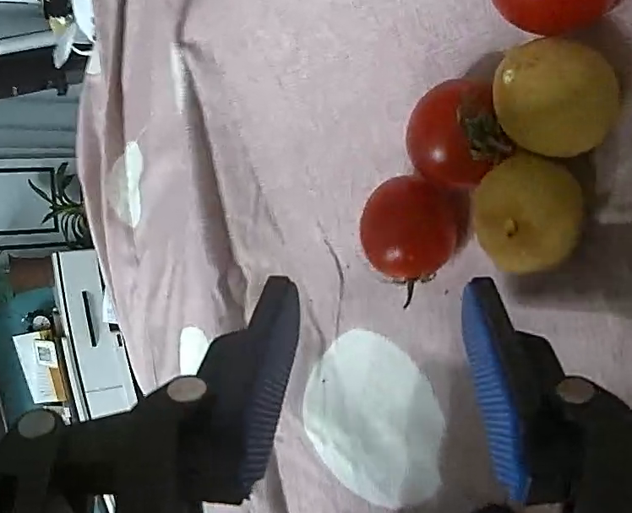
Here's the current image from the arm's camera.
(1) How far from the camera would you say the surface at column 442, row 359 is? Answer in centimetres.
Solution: about 15.2 centimetres
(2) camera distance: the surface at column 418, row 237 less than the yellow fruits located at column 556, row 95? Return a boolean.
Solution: false
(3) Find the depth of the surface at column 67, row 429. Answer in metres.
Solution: about 0.079 metres
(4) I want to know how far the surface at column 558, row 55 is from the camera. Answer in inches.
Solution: about 3.4 inches
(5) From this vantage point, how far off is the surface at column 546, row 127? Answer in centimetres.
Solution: about 9.2 centimetres
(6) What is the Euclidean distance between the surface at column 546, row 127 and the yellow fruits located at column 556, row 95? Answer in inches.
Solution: about 0.3 inches
